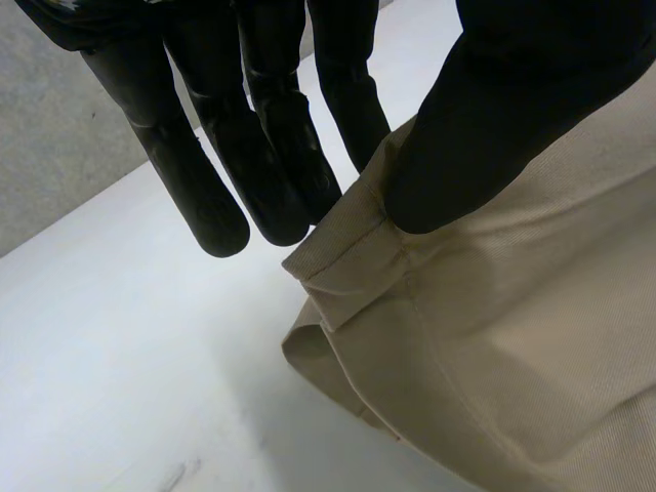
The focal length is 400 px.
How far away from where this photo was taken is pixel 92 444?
0.257 m

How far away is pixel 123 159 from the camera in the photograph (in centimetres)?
65.8

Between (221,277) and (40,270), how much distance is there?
32.9 centimetres

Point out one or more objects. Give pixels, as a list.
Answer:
- shorts (513,347)

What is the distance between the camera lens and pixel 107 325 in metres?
0.351

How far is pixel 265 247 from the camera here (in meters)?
0.341

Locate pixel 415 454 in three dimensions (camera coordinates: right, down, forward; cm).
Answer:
(3.9, 9.2, 17.9)

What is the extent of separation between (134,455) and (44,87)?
56.5cm

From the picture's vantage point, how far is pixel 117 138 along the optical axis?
0.642 meters

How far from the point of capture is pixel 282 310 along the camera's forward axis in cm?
27.8

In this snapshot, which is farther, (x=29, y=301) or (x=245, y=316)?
(x=29, y=301)

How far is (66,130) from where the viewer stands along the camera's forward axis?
601 mm

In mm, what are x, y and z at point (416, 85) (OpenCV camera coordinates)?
(103, -192, 470)

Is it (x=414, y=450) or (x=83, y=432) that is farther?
(x=83, y=432)

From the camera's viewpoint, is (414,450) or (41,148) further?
(41,148)

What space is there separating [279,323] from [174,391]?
0.265 feet

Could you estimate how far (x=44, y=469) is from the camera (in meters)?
0.259

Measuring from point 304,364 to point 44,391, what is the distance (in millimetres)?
238
